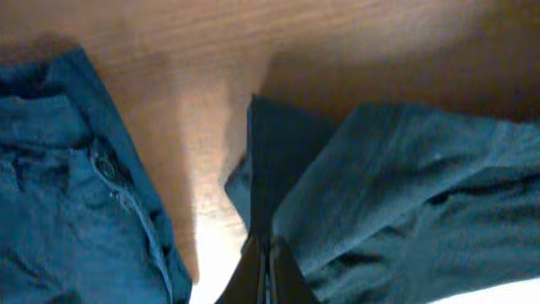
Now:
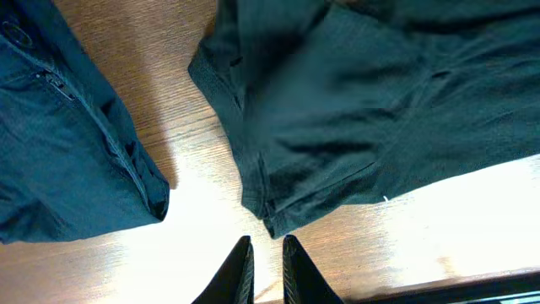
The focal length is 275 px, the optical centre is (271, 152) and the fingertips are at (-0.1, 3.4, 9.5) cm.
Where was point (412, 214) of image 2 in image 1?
out of view
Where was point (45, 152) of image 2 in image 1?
[98, 255]
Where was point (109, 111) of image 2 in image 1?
[155, 219]
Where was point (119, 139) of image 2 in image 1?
[159, 243]
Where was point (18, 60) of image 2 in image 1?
[103, 185]
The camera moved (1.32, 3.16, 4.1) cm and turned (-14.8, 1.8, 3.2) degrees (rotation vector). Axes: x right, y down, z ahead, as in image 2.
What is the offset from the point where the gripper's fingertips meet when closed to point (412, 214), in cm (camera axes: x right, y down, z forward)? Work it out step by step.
In image 1: out of view, so can't triangulate
Estimated depth: about 30.1 cm
Right of the camera: about 15.6 cm
Down from the camera: about 6.8 cm
Offset = (right, down, depth) - fingertips = (15.6, 6.8, 30.1) - (-0.1, 3.4, 9.5) = (15.7, 3.4, 20.6) cm
Would closing now pinch that exact spot? no
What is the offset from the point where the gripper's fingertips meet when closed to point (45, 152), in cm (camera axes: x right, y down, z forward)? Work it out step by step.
In image 1: (98, 255)
Lens distortion: small
With the camera's turn undone = (98, 255) rotated by (14.8, -1.8, -3.2) degrees = (101, 190)
Shift in x = 101 - 45 = 56 px
Pixels from centre = 101 - 271 = -170 px
Depth = (focal length * move right - pixels from centre * move ahead) / shift = (275 * 1.32 - (-170) * 4.1) / 56 = (363 - (-697)) / 56 = 1060 / 56 = 18.9 cm
Right of the camera: about -15.8 cm
Down from the camera: about 0.0 cm
Offset = (right, down, depth) - fingertips = (-15.8, 0.0, 18.9) - (-0.1, 3.4, 9.5) = (-15.7, -3.4, 9.4) cm
Would closing now pinch that exact spot? no
